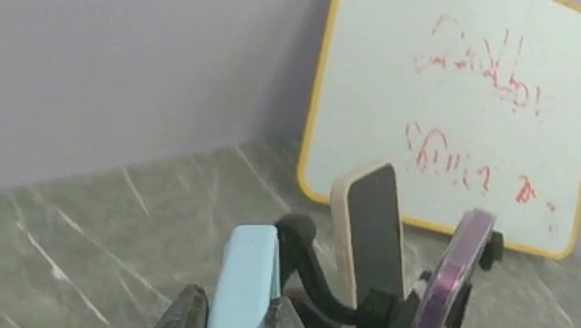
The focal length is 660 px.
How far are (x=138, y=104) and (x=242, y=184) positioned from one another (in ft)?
0.424

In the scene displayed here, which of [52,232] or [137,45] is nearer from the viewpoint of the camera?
[52,232]

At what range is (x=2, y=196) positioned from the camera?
0.475 m

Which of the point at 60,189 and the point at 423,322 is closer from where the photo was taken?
the point at 423,322

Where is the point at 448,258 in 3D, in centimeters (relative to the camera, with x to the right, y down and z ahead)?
(5.9, 3.6, 24.8)

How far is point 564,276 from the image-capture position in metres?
0.755

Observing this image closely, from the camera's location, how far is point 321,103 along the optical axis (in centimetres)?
62.6

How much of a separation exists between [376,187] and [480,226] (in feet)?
0.543

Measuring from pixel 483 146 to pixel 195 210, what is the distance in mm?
317

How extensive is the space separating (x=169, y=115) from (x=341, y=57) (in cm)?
17.0

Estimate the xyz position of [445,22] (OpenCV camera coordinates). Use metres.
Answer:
(0.154, -0.140, 0.683)

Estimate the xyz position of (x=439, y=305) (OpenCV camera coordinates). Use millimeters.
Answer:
(54, 52, 240)

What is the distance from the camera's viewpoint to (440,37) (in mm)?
680

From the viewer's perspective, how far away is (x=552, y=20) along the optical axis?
0.740 metres

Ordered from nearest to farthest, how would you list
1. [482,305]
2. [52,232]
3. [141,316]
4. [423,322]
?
[423,322] → [141,316] → [52,232] → [482,305]

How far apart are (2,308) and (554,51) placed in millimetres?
615

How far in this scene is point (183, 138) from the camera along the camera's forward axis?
0.627 metres

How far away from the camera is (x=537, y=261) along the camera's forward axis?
758mm

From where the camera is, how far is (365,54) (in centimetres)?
64.5

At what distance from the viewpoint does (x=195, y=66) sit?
1.939 feet

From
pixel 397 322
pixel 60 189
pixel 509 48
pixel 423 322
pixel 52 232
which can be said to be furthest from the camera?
pixel 509 48

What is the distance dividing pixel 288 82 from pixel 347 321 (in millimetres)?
436
